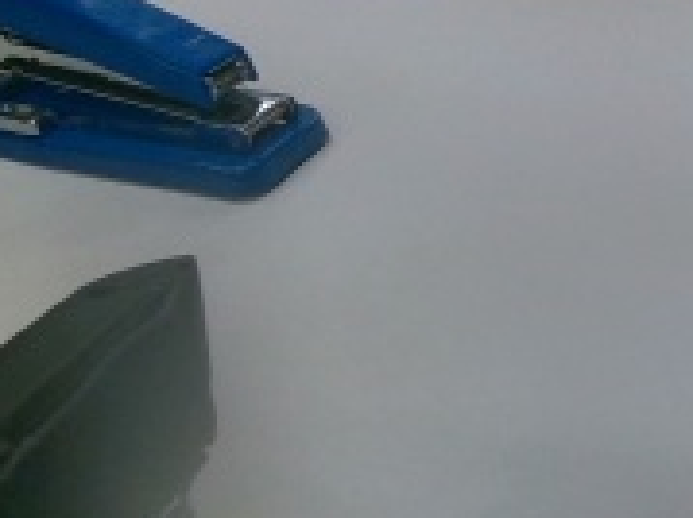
depth to the stapler at 125,83 (centimeters): 29.9
the spot at 137,98 distance from viewpoint (centimeters): 29.6
the spot at 563,407 observed depth (centimeters): 18.5
the spot at 133,202 depth from viewpoint (centimeters): 28.6
estimated depth of the spot at 296,114 (centimeters): 29.5
